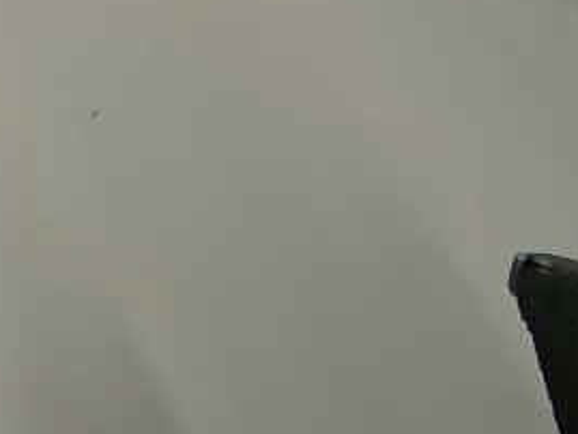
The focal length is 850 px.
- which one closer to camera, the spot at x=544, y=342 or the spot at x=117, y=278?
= spot at x=544, y=342
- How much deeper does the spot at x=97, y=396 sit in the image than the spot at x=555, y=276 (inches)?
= 2.8
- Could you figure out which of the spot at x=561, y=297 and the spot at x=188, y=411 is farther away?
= spot at x=188, y=411
